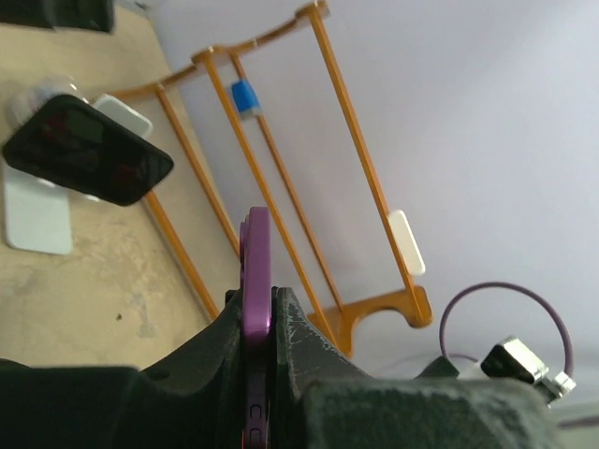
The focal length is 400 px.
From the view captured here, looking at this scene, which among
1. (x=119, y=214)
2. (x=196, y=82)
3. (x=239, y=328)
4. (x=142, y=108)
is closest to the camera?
(x=239, y=328)

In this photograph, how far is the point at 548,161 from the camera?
2.369 ft

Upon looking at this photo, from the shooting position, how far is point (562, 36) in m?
0.673

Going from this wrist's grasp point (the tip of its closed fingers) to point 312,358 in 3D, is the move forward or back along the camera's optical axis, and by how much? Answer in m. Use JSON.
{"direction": "back", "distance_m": 0.063}

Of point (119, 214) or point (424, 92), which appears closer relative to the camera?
point (119, 214)

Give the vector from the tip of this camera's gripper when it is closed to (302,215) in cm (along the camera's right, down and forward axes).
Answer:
(1.6, -4.1, 53.8)

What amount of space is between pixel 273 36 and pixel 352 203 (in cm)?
35.7

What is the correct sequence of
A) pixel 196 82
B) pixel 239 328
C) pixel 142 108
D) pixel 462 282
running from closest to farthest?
pixel 239 328
pixel 142 108
pixel 196 82
pixel 462 282

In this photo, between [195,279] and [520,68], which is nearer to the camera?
[195,279]

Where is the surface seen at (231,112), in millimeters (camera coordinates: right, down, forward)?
(-86, -140, 505)

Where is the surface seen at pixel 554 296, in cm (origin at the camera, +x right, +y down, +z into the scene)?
(49.0, 13.8, 77.7)

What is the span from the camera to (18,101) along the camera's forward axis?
0.373 meters

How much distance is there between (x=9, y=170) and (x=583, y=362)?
0.988 meters

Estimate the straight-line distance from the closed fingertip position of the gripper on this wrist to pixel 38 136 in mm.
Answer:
258

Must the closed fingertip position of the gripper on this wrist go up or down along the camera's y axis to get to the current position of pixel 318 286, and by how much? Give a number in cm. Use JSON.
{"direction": "down", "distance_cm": 8.6}

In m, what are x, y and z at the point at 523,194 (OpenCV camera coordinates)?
(0.411, -0.056, 0.744)

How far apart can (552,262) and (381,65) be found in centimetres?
48.9

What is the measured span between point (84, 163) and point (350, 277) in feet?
1.984

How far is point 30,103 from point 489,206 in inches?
28.68

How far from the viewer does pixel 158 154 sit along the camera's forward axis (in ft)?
1.302

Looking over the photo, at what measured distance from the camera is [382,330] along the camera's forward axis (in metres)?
0.861

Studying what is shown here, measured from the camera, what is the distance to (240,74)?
22.39 inches

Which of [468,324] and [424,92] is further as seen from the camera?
[468,324]

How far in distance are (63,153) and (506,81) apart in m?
0.700

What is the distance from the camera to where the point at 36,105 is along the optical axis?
14.28 inches

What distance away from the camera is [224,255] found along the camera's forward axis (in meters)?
0.706

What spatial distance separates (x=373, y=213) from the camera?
80.6 cm
